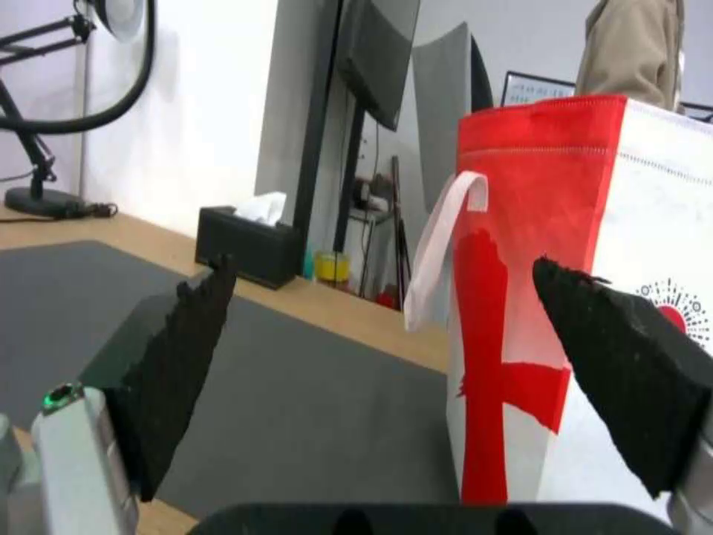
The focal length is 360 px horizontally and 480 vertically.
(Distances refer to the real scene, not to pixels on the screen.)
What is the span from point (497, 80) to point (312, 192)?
239.4 centimetres

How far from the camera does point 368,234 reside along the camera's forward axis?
2.126 m

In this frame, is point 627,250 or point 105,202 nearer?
point 627,250

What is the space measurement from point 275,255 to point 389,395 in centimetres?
38.2

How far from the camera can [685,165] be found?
0.227 meters

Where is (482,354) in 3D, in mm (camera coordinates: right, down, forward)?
(102, 54, 291)

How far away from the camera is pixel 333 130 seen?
132.4 centimetres

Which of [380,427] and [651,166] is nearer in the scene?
[651,166]

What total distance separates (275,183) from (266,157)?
0.084 meters

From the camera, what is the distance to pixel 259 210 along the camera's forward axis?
0.878 metres

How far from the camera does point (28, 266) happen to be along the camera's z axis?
0.605 meters

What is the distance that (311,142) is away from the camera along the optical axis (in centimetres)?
105.3

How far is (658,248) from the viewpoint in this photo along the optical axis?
0.743ft

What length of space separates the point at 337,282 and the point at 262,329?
0.596 metres

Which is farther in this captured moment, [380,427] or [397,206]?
[397,206]

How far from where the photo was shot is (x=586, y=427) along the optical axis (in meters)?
0.235

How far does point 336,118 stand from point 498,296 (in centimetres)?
115.9

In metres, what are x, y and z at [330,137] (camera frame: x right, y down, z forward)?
(-0.091, -0.345, 1.308)

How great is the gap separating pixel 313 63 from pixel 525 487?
111.1cm

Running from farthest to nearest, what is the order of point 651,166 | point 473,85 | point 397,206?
point 397,206, point 473,85, point 651,166

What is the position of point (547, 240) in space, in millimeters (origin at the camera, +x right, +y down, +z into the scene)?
(134, -13, 252)

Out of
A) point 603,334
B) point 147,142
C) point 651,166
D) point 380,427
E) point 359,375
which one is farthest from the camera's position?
point 147,142

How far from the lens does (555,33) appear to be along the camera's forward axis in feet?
9.054
